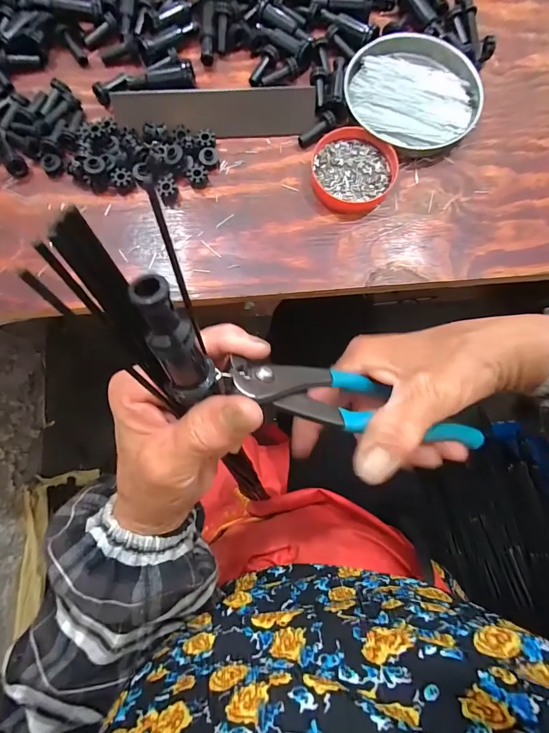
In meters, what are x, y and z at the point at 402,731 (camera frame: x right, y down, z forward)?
(0.055, 0.157, 0.153)

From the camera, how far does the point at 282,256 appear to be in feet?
1.099

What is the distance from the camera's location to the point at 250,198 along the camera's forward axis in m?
0.346

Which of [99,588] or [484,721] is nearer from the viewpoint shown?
[484,721]

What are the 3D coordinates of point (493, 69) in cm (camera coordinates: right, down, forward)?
(23.4, -31.7, 38.1)

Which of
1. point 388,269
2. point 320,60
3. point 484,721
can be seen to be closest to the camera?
point 484,721

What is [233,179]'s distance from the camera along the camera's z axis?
349 mm

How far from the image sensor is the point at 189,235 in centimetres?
33.5

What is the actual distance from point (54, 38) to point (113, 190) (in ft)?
0.594

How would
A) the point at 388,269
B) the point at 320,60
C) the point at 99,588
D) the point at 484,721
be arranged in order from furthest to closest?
the point at 320,60 > the point at 388,269 > the point at 99,588 > the point at 484,721

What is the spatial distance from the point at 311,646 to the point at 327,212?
1.098 feet

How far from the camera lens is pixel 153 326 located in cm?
12.7

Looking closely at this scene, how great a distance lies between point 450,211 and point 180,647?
1.359ft

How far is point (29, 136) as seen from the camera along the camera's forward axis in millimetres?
334

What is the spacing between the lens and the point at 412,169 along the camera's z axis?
0.353 m

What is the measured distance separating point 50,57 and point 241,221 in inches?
10.60

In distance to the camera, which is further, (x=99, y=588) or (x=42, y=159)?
(x=42, y=159)

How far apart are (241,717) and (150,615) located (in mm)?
75

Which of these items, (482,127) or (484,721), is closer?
(484,721)

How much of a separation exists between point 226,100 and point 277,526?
1.490 ft

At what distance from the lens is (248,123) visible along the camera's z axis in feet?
1.314

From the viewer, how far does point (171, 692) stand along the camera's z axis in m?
0.191

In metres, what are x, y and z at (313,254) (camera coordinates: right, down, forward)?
(0.036, -0.105, 0.334)
